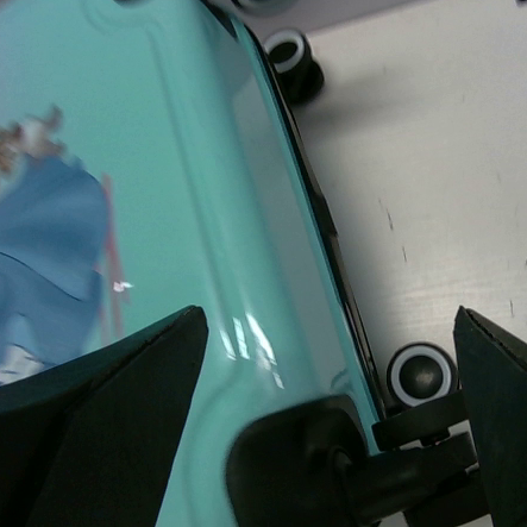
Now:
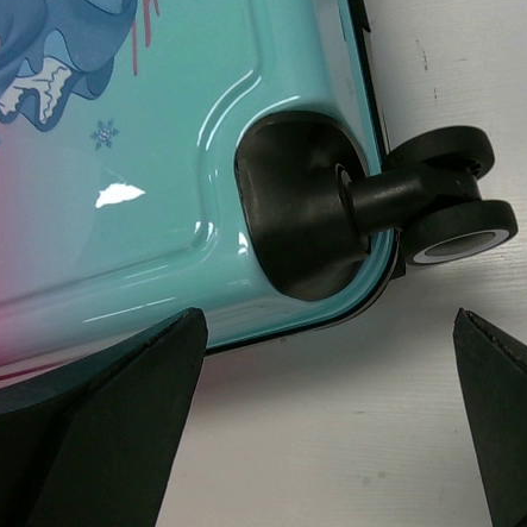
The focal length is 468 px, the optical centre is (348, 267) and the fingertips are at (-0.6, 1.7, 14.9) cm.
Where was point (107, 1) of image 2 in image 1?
[72, 285]
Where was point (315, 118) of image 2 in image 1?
[305, 409]
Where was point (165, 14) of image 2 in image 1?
[135, 303]
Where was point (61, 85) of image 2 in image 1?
[27, 377]
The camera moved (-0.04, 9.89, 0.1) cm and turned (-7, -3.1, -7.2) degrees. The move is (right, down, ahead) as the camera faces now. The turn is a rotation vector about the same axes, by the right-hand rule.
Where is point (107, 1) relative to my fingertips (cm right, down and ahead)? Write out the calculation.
In image 1: (72, 285)
Lens distortion: small
Without the rotation = (72, 285) rotated by (7, 3.1, 7.2) degrees = (107, 196)
Disparity in y = 196 - 1 = 195 px
Pixels from centre = 196 - 267 = -71 px
Depth = (focal length * move down - pixels from centre * move ahead) / disparity = (468 * 9.89 - (-71) * 0.1) / 195 = (4628.52 - (-7.1)) / 195 = 4635.62 / 195 = 23.8 cm
Right of the camera ≈ -12.5 cm
Down from the camera ≈ -13.7 cm
Offset = (right, down, depth) - fingertips = (-12.5, -13.7, 23.8) - (-0.6, 1.7, 14.9) = (-11.9, -15.4, 8.9) cm
If I closed now, would that point be between the fingertips? no
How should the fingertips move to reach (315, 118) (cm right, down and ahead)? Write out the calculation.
In image 1: (305, 409)
Lens distortion: small
Without the rotation = (305, 409) rotated by (7, 3.1, 7.2) degrees = (318, 343)
Disparity in y = 343 - 118 = 225 px
Pixels from centre = 343 - 267 = 76 px
Depth = (focal length * move down - pixels from centre * move ahead) / disparity = (468 * 9.89 - 76 * 0.1) / 225 = (4628.52 - 7.6) / 225 = 4620.92 / 225 = 20.5 cm
Right of the camera = (x - centre x) * depth / focal length = (315 - 348) * 20.5 / 468 = -1.4 cm
Down from the camera = (y - centre y) * depth / focal length = (118 - 267) * 20.5 / 468 = -6.5 cm
Offset = (right, down, depth) - fingertips = (-1.4, -6.5, 20.5) - (-0.6, 1.7, 14.9) = (-0.8, -8.2, 5.6) cm
If I closed now, would that point be between the fingertips? no
